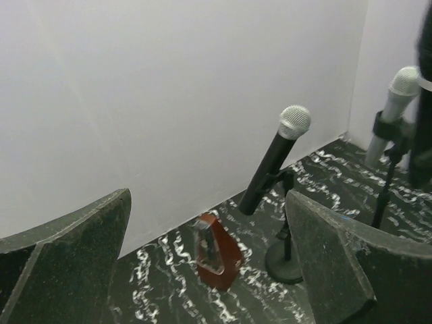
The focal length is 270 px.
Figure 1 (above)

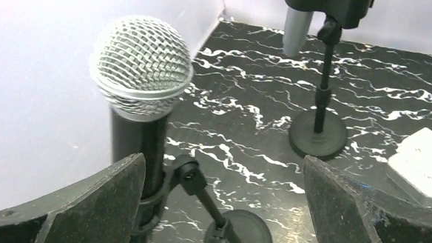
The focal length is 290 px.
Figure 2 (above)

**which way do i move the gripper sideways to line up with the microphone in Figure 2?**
Left

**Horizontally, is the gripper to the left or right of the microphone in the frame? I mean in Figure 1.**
Left

